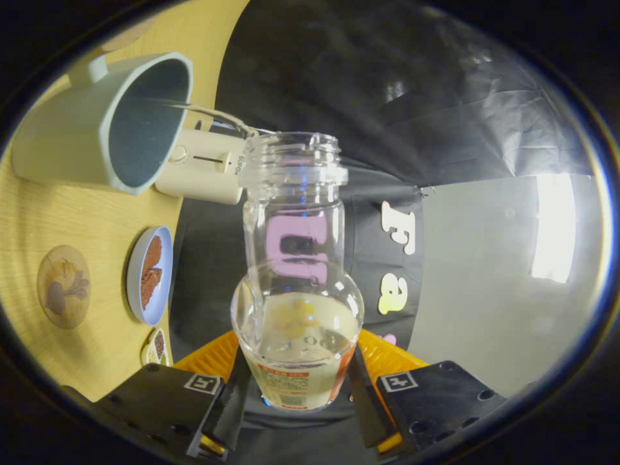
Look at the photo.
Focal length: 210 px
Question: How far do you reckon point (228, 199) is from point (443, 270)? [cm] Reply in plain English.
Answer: In the real scene, point (228, 199) and point (443, 270) are separated by 169.0 centimetres, point to point.

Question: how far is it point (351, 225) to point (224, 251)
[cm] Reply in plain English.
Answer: A straight line from point (351, 225) to point (224, 251) would be 63.6 centimetres long.

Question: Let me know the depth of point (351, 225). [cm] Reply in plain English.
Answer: Judging by eye, point (351, 225) is 107.2 centimetres from the camera.

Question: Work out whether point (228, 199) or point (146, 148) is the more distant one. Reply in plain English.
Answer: Of point (228, 199) and point (146, 148), the one sitting further away is point (228, 199).

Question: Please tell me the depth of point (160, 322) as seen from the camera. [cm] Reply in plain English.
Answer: From where the picture was taken, point (160, 322) is about 38.5 centimetres away.

